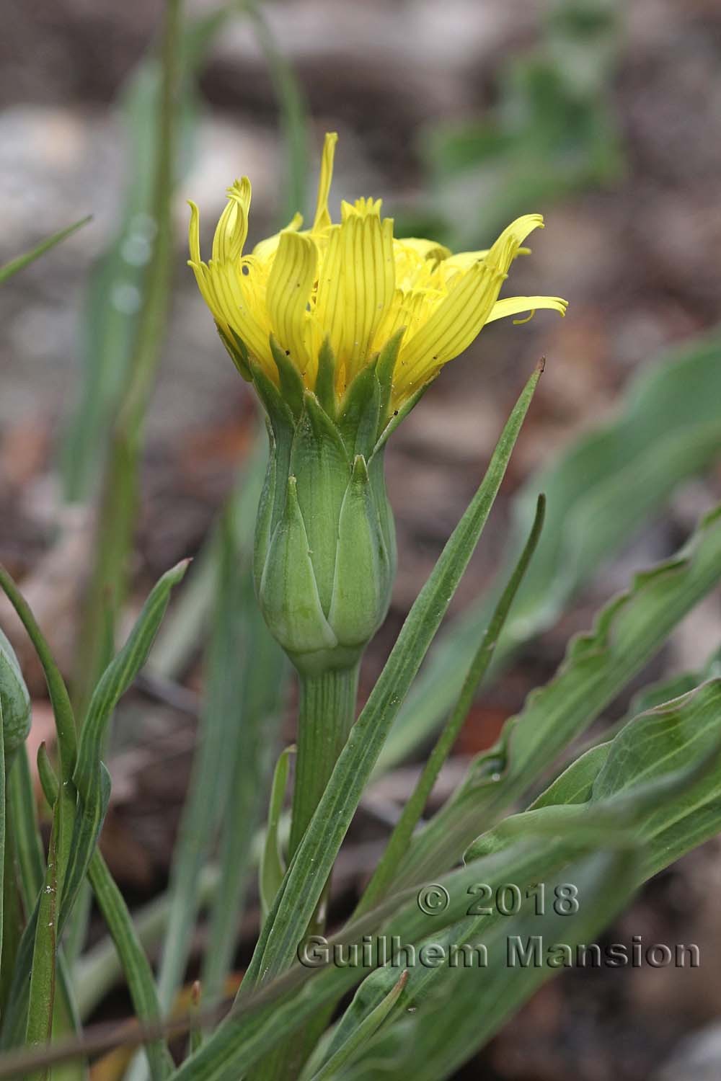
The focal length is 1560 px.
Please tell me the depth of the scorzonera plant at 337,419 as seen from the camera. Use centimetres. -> About 10.9 centimetres
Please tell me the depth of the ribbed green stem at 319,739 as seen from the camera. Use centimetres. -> About 11.6 centimetres
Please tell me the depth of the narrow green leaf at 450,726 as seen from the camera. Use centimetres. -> About 12.2 centimetres
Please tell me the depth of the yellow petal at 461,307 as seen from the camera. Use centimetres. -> About 10.7 centimetres
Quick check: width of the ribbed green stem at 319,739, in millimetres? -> About 3 millimetres
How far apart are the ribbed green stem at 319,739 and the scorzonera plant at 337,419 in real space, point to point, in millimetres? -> About 24 millimetres
